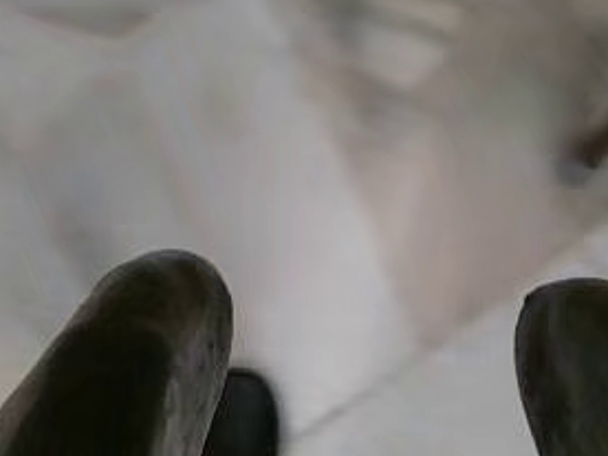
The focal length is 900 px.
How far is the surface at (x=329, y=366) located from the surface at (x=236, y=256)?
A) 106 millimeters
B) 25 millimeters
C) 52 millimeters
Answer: A) 106 millimeters
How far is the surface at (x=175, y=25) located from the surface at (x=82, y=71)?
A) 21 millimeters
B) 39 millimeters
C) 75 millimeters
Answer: C) 75 millimeters
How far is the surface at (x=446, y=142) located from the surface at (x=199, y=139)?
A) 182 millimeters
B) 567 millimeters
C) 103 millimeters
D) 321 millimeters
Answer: A) 182 millimeters
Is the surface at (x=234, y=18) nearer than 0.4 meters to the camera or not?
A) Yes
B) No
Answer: B) No
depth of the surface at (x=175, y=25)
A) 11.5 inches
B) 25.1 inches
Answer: B) 25.1 inches
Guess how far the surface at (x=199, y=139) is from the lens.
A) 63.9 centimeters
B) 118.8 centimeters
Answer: A) 63.9 centimeters
